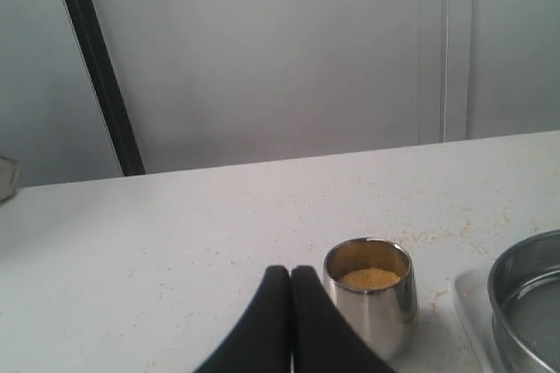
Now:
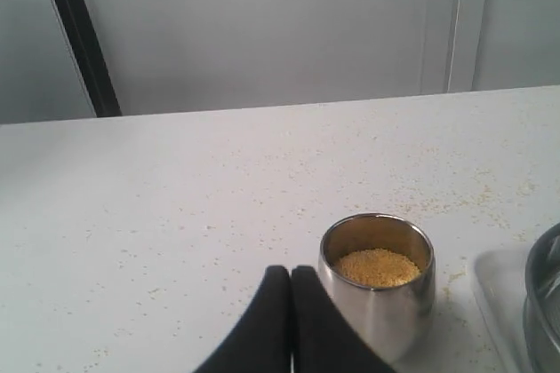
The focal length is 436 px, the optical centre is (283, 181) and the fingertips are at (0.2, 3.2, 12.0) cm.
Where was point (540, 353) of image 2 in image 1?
[505, 346]
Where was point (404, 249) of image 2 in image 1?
[390, 266]
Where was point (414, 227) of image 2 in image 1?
[396, 246]
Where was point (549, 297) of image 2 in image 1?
[515, 306]
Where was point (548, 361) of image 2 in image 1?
[512, 352]
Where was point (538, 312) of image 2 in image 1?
[497, 311]
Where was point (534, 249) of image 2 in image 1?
[495, 265]
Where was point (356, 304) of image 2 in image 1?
[354, 307]
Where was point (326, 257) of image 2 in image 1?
[330, 274]
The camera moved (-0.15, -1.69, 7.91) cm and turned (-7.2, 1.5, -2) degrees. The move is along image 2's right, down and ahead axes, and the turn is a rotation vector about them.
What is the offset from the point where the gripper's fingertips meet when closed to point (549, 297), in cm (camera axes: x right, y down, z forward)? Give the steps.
Same point in image 1: (515, 306)
Lens distortion: small
Without the rotation = (515, 306) rotated by (7.2, -1.5, 2) degrees = (491, 255)
Shift in x = 491 − 549 = -58 px
Pixels from centre = 491 − 283 = 208 px
Depth = (focal length × move right − pixels from centre × move ahead) / shift = (436 × (-0.15) − 208 × 7.91) / (-58) = (-65.4 − 1645.28) / (-58) = -1710.68 / (-58) = 29.5 cm
Right of the camera ≈ 17.8 cm
Down from the camera ≈ 7.8 cm
Offset = (right, down, depth) − fingertips = (17.8, 7.8, 29.5) − (0.2, 3.2, 12.0) = (17.6, 4.6, 17.5) cm
Between the fingers? no
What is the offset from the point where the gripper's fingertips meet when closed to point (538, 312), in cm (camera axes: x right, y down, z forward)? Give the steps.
Same point in image 1: (497, 311)
Lens distortion: small
Without the rotation = (497, 311) rotated by (7.2, -1.5, 2) degrees = (473, 259)
Shift in x = 473 − 538 = -65 px
Pixels from centre = 473 − 283 = 190 px
Depth = (focal length × move right − pixels from centre × move ahead) / shift = (436 × (-0.15) − 190 × 7.91) / (-65) = (-65.4 − 1502.9) / (-65) = -1568.3 / (-65) = 24.1 cm
Right of the camera ≈ 13.8 cm
Down from the camera ≈ 7.2 cm
Offset = (right, down, depth) − fingertips = (13.8, 7.2, 24.1) − (0.2, 3.2, 12.0) = (13.6, 4.0, 12.1) cm
Between the fingers? no
